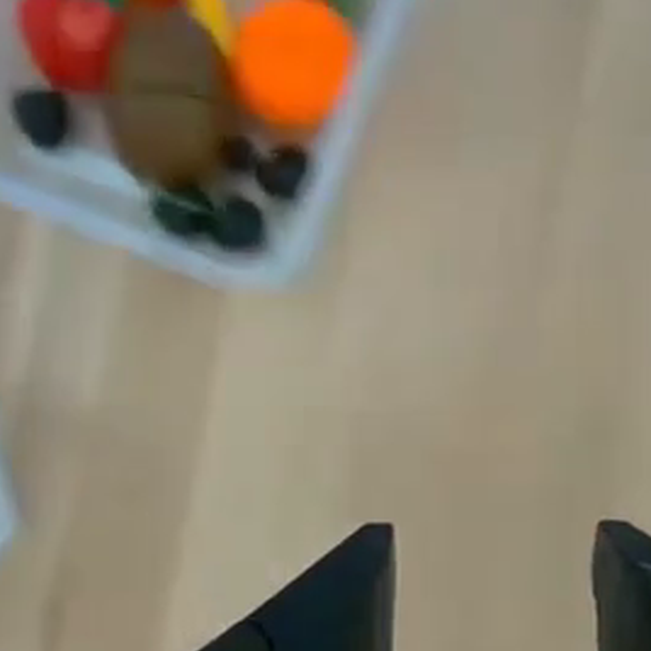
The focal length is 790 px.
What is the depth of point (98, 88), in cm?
34.0
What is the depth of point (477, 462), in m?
0.372
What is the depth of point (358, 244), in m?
0.372
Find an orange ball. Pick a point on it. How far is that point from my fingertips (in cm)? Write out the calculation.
Where the fingertips would meet: pixel (500, 561), depth ≈ 11.0 cm
Orange ball: pixel (290, 57), depth ≈ 32.3 cm
Forward = object depth - fingertip depth = 32.3 - 11.0 = 21.3 cm
Right of the fingertips ≈ -6.7 cm
Down from the fingertips ≈ -17.0 cm
Straight-line distance = sqrt(forward^2 + right^2 + down^2) = sqrt(21.3^2 + (-6.7)^2 + (-17.0)^2) = 28.1 cm
